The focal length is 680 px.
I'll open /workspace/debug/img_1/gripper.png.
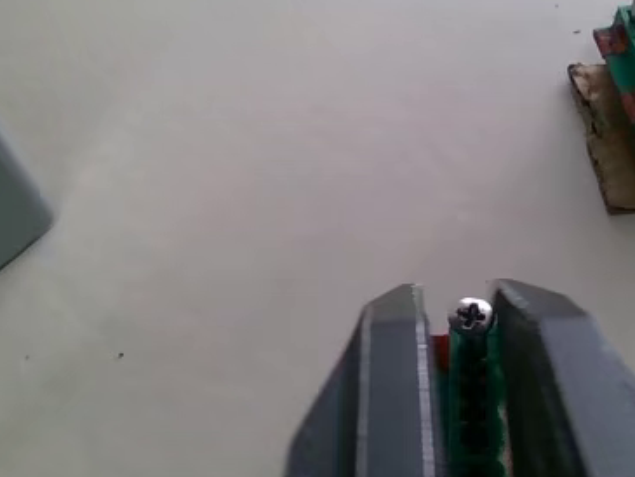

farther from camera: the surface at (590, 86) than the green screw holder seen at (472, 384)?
yes
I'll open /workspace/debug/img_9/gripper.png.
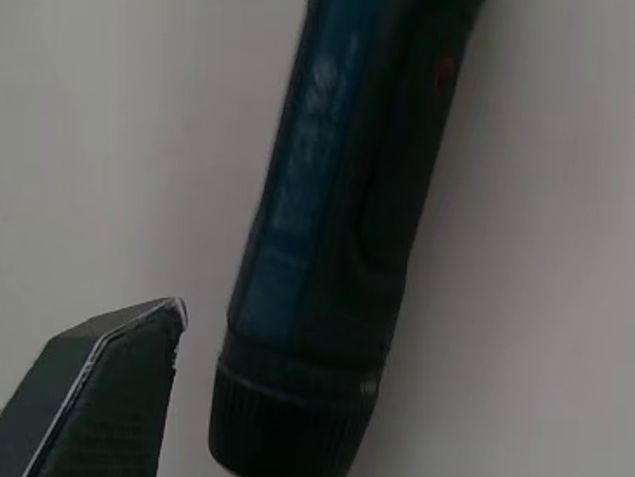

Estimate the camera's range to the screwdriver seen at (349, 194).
about 133 mm
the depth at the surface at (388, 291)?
about 142 mm
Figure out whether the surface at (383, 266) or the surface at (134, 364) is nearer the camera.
the surface at (134, 364)
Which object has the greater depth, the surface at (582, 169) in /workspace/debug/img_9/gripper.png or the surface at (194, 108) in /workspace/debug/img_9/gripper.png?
the surface at (194, 108) in /workspace/debug/img_9/gripper.png
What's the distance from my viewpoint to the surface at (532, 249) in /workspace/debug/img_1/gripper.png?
about 132 mm
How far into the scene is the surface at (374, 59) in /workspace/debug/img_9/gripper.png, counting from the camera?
about 129 mm
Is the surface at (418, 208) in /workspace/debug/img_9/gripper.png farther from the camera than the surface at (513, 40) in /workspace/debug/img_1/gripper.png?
no
